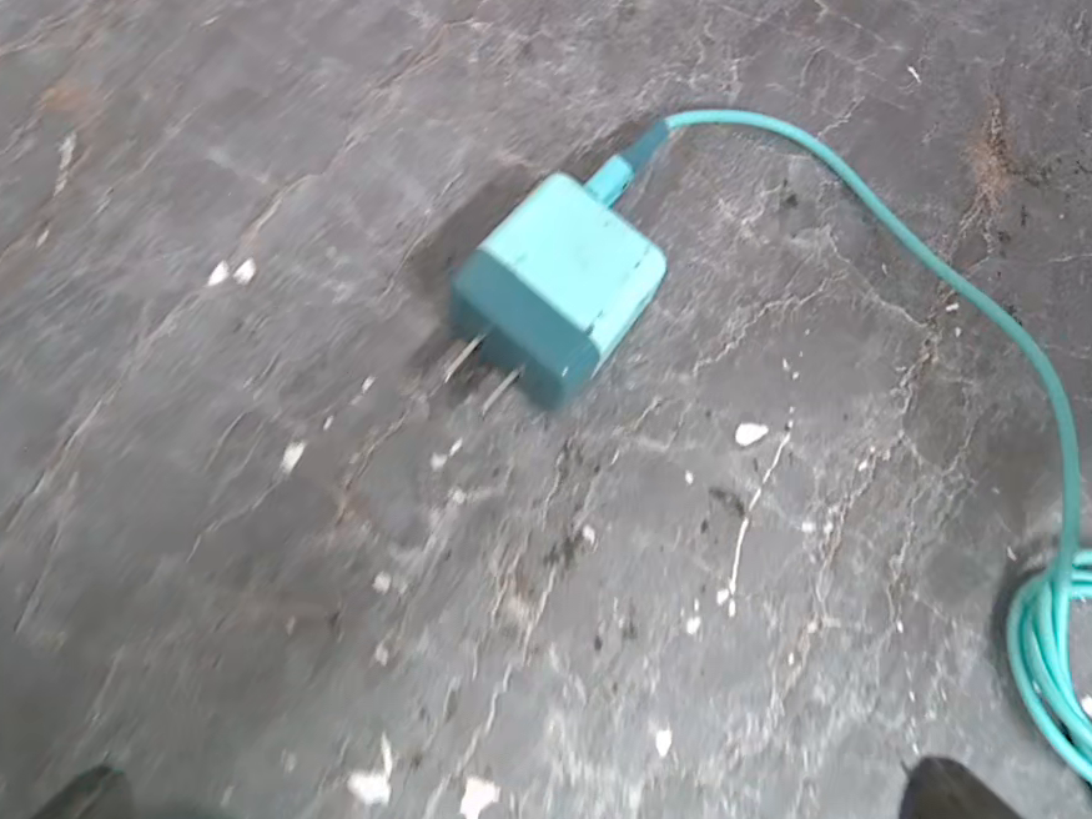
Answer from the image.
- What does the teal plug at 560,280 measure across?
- 4.9 centimetres
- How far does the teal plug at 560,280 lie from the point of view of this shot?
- 21.1 centimetres
